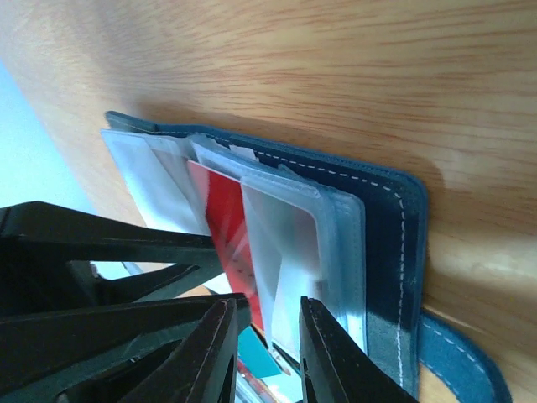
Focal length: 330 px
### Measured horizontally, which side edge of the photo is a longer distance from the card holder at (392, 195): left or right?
left

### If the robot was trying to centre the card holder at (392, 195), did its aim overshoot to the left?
yes

